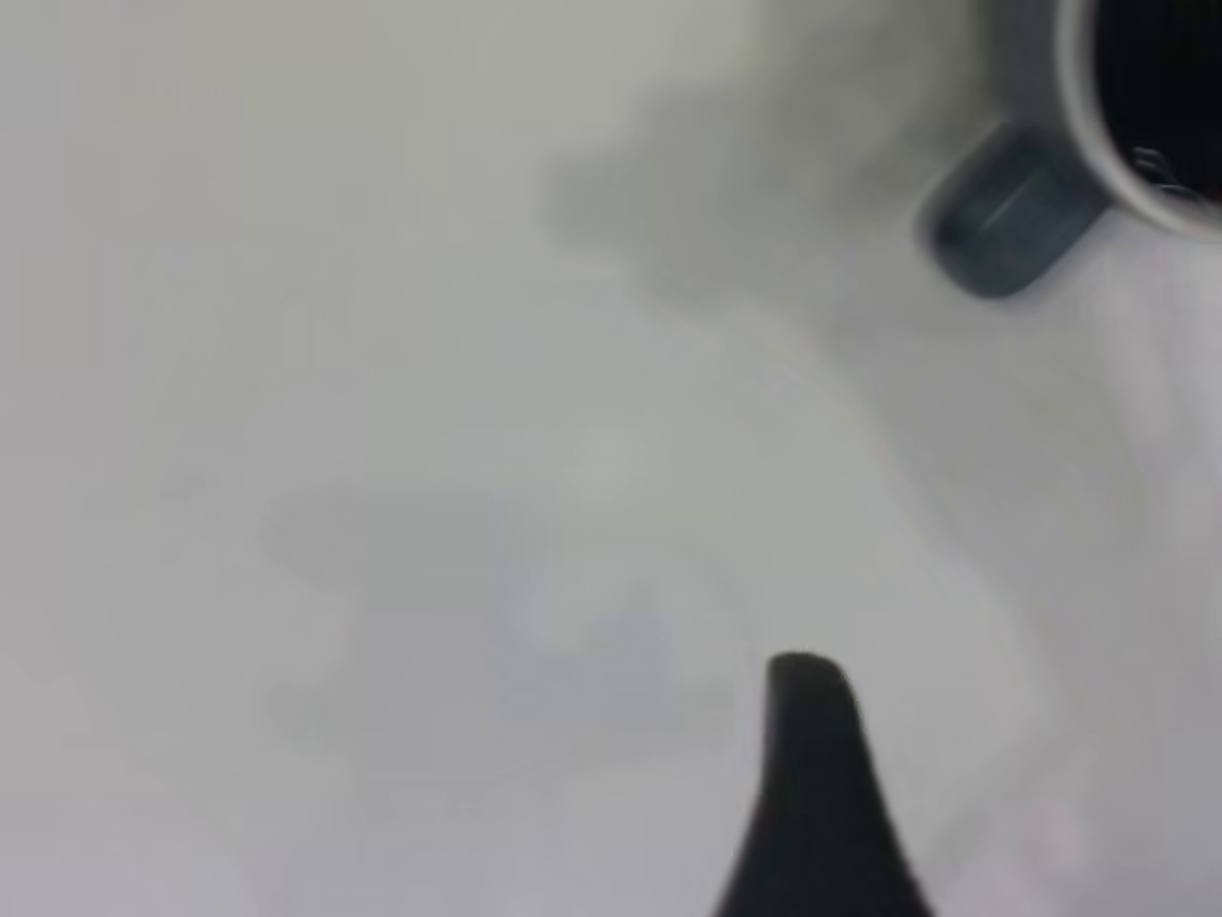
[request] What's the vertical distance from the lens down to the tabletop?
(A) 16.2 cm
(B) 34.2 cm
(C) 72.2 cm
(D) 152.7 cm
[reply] B
